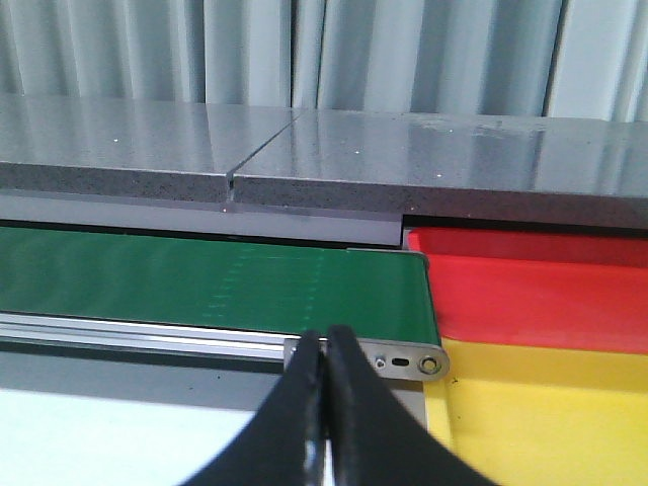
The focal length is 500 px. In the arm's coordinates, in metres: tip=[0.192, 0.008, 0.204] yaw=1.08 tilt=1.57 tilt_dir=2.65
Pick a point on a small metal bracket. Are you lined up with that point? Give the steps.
Small metal bracket: pixel (411, 361)
Spot straight below the gripper: below the image
Error right in the image ≈ 0.053 m
Error up in the image ≈ 0.191 m
Image right, in the arm's axes = (cos(yaw), sin(yaw)) = (cos(1.08), sin(1.08)) = (0.471, 0.882)
Image up, in the arm's axes = (-sin(yaw), cos(yaw)) = (-0.882, 0.471)
Move = error right × image right + error up × image up = 0.053 × (0.471, 0.882) + 0.191 × (-0.882, 0.471) = (-0.143, 0.137) m
New position = tip + move = (0.192, 0.008) + (-0.143, 0.137) = (0.049, 0.145) m
Length of the move = √((-0.143)² + 0.137²) = 0.198 m
Lined up (within 0.02 m)? 0.198 ≥ 0.02, so no
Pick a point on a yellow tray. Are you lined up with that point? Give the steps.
Yellow tray: pixel (537, 404)
Spot straight below the gripper: below the image
Error right in the image ≈ 0.155 m
Error up in the image ≈ 0.217 m
Image right, in the arm's axes = (cos(yaw), sin(yaw)) = (cos(1.08), sin(1.08)) = (0.471, 0.882)
Image up, in the arm's axes = (-sin(yaw), cos(yaw)) = (-0.882, 0.471)
Move = error right × image right + error up × image up = 0.155 × (0.471, 0.882) + 0.217 × (-0.882, 0.471) = (-0.118, 0.239) m
New position = tip + move = (0.192, 0.008) + (-0.118, 0.239) = (0.074, 0.247) m
Length of the move = √((-0.118)² + 0.239²) = 0.267 m
Lined up (within 0.02 m)? 0.267 ≥ 0.02, so no
